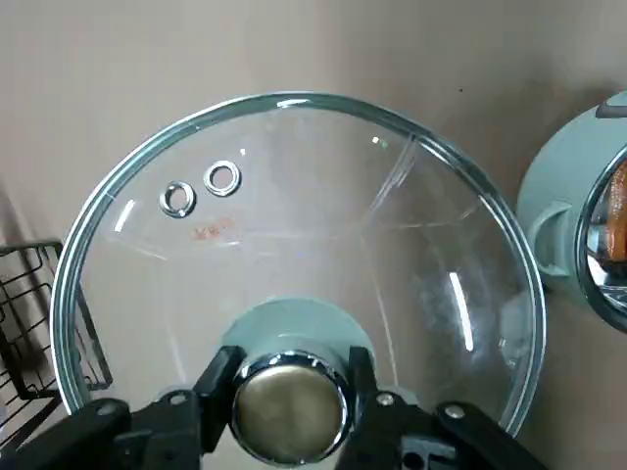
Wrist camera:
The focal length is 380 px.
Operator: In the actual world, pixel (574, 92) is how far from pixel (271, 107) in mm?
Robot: Roughly 421 millimetres.
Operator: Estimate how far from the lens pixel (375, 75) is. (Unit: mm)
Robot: Roughly 438 millimetres.
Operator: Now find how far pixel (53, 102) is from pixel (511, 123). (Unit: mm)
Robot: Roughly 550 millimetres.
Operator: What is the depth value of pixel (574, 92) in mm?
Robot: Roughly 438 millimetres.
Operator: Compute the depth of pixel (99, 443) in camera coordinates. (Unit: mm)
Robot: Roughly 92 millimetres.
